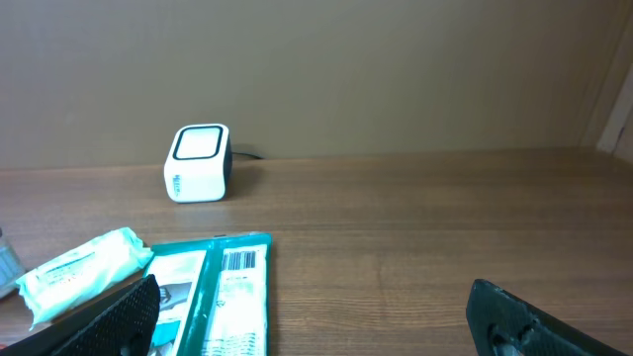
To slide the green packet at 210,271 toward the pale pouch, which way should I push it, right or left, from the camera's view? left
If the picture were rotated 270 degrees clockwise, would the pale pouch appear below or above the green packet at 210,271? below
